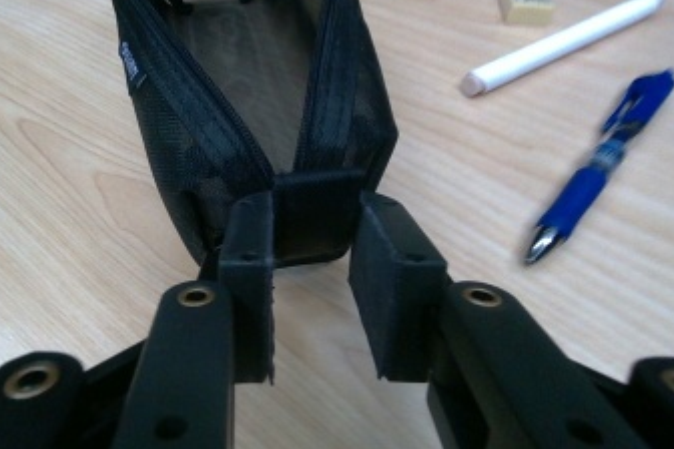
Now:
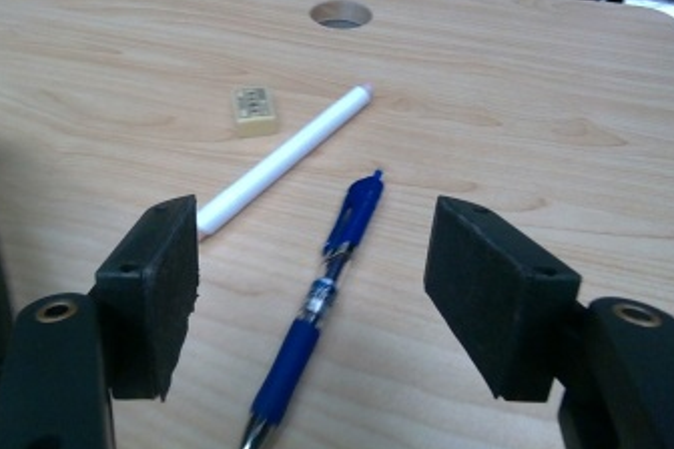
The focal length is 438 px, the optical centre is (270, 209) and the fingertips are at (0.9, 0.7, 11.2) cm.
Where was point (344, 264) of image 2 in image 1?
[630, 138]
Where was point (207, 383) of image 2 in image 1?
[487, 201]
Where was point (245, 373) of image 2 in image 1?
[522, 203]
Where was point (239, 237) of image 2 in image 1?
[510, 101]
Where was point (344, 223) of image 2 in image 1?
[631, 107]
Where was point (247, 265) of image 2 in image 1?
[520, 124]
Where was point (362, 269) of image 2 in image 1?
[640, 151]
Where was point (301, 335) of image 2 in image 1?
[591, 181]
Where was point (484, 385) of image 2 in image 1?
out of view
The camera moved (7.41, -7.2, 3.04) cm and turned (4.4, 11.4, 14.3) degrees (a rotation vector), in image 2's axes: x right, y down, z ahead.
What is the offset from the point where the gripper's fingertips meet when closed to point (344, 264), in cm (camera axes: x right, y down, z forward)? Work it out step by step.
Same point in image 1: (630, 138)
Lens distortion: small
With the camera's turn undone = (630, 138) rotated by (-4.4, -11.4, -14.3) degrees = (480, 113)
Parallax in y = 113 − 264 = -151 px
Pixels from centre = 113 − 209 = -96 px
Depth = (focal length × move down − pixels from centre × move ahead) / parallax = (438 × (-7.2) − (-96) × 3.04) / (-151) = (-3153.6 − (-291.84)) / (-151) = -2861.76 / (-151) = 19.0 cm
Right of the camera = (x − centre x) × depth / focal length = (344 − 270) × 19.0 / 438 = 3.2 cm
Down from the camera = (y − centre y) × depth / focal length = (264 − 209) × 19.0 / 438 = 2.4 cm
From the fingertips = (right, down, depth) − fingertips = (3.2, 2.4, 19.0) − (0.9, 0.7, 11.2) = (2.3, 1.7, 7.8) cm
Between the fingers? no
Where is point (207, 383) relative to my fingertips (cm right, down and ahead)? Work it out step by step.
Same point in image 1: (487, 201)
Lens distortion: small
With the camera's turn undone = (487, 201) rotated by (-4.4, -11.4, -14.3) degrees = (384, 195)
Parallax in y = 195 − 383 = -188 px
Pixels from centre = 195 − 209 = -14 px
Depth = (focal length × move down − pixels from centre × move ahead) / parallax = (438 × (-7.2) − (-14) × 3.04) / (-188) = (-3153.6 − (-42.56)) / (-188) = -3111.04 / (-188) = 16.5 cm
Right of the camera = (x − centre x) × depth / focal length = (207 − 270) × 16.5 / 438 = -2.4 cm
Down from the camera = (y − centre y) × depth / focal length = (383 − 209) × 16.5 / 438 = 6.6 cm
From the fingertips = (right, down, depth) − fingertips = (-2.4, 6.6, 16.5) − (0.9, 0.7, 11.2) = (-3.3, 5.9, 5.3) cm
Between the fingers? no
